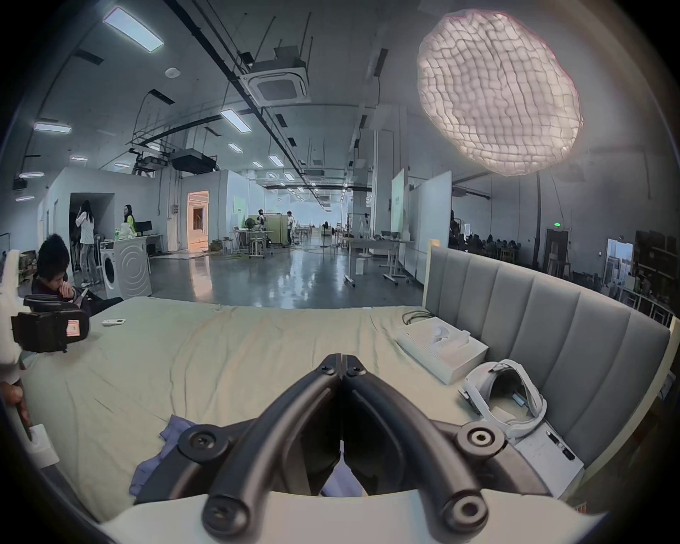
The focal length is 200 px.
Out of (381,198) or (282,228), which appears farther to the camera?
(282,228)

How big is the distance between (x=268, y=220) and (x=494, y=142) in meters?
6.925

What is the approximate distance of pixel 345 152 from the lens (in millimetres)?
6868

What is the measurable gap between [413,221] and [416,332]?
3614mm

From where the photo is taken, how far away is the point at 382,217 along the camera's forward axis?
19.110ft

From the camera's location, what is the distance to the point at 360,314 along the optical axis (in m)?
1.015

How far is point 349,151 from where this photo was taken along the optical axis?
679.0cm

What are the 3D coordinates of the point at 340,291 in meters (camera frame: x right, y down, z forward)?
(0.015, 0.279, 2.971)

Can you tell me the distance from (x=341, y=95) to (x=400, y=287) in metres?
5.315

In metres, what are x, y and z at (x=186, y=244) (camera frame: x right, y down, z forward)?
(-5.860, -1.074, 6.213)

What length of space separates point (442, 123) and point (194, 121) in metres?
5.870

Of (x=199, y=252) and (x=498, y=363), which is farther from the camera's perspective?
(x=199, y=252)

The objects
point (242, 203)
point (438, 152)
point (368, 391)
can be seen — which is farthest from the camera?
point (242, 203)

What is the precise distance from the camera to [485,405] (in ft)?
1.089

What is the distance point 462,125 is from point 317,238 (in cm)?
636.5

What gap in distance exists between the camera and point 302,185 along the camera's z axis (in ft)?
22.357

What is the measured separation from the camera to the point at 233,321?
2.761 ft

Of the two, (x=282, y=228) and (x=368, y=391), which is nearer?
(x=368, y=391)

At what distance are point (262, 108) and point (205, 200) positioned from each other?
4301mm

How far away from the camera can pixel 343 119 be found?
17.845 ft

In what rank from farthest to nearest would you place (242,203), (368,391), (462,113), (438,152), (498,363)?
(242,203) → (438,152) → (462,113) → (498,363) → (368,391)

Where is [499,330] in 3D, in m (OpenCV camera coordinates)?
(0.531, 0.194, 0.514)

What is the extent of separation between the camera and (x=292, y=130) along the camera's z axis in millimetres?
5846
